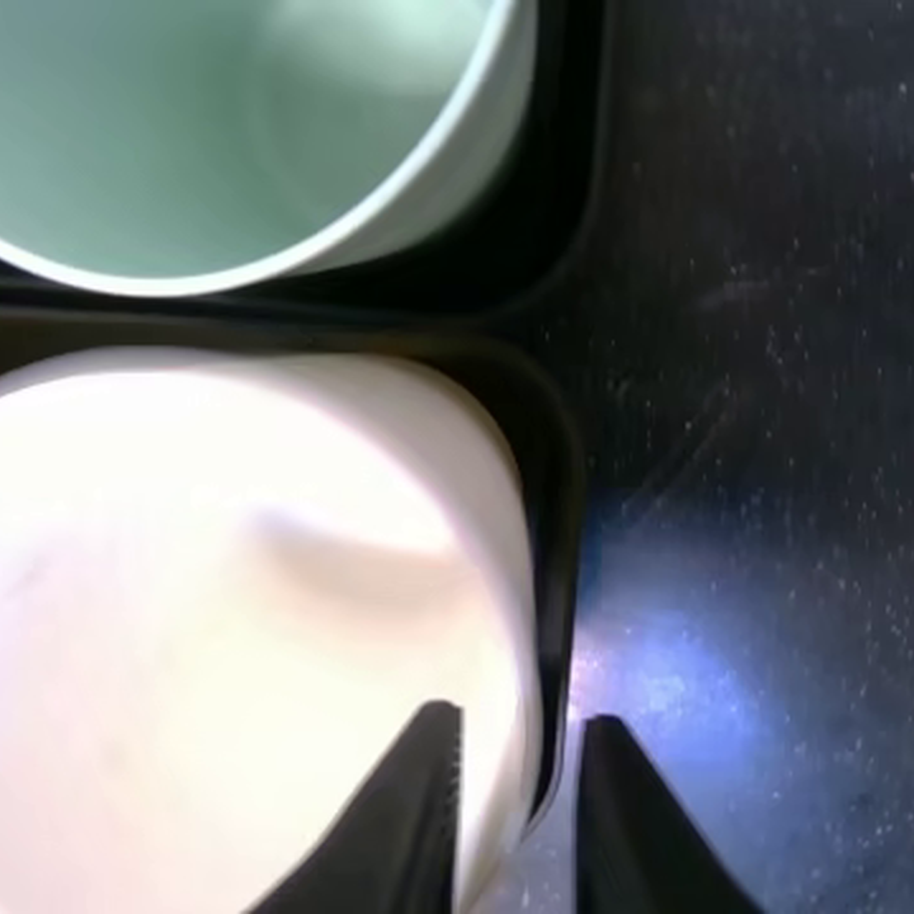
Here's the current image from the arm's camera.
Q: What's the distance from the claw tips to the white cup seen at (308, 544) (cm)?
A: 5.3
